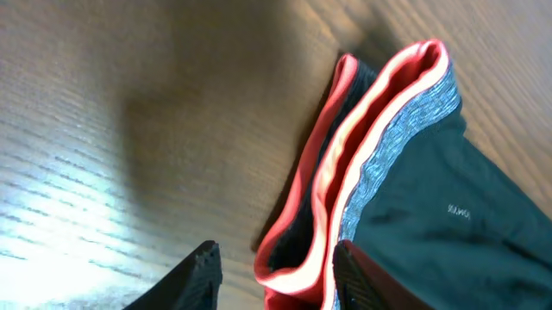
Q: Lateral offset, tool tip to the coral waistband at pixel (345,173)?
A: right 3.8 cm
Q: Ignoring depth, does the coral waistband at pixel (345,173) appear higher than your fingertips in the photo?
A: yes
